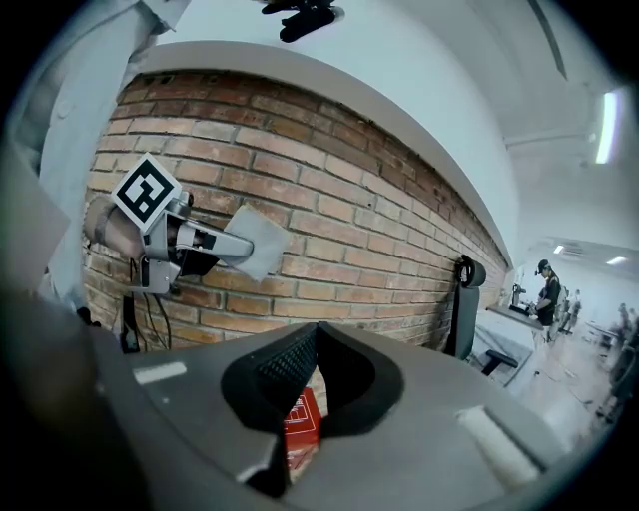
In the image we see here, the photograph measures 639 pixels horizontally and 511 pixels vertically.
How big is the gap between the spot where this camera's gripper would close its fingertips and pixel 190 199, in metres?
0.233

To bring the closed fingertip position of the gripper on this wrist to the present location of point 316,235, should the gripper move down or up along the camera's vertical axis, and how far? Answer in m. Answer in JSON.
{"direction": "up", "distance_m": 0.096}

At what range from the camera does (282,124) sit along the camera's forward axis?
0.323 metres

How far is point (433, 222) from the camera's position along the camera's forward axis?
1.855 feet

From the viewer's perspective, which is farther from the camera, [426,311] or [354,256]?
[426,311]

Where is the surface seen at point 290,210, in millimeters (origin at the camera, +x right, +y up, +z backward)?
(-77, 103, -367)

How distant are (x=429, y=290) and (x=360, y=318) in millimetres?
407

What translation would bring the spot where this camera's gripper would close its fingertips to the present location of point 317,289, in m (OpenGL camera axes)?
(-0.003, -0.057, -0.311)

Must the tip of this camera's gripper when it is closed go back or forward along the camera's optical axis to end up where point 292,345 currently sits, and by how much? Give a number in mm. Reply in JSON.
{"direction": "back", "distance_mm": 32}

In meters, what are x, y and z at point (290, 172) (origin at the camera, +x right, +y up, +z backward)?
(-0.077, 0.200, -0.352)

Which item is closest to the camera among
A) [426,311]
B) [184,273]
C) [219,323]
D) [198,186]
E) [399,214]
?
[184,273]

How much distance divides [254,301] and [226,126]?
460 mm

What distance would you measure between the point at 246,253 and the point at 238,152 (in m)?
0.274

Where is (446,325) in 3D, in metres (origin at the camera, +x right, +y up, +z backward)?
(0.849, -0.505, -0.778)

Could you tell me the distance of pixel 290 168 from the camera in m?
0.350

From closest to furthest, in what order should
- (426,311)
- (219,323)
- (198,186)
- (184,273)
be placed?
(184,273), (198,186), (219,323), (426,311)

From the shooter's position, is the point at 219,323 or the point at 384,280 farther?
the point at 384,280

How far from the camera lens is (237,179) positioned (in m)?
0.312

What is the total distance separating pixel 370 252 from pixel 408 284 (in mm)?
254

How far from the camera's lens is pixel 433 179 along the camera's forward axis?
0.539 metres

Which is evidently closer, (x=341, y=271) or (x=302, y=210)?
(x=302, y=210)

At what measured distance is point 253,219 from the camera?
22.2 centimetres

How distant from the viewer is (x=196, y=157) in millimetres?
267

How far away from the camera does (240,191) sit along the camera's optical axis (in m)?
0.319

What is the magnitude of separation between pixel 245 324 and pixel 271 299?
0.103 m

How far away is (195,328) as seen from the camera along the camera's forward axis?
312 mm

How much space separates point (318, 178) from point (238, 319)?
1.425 ft
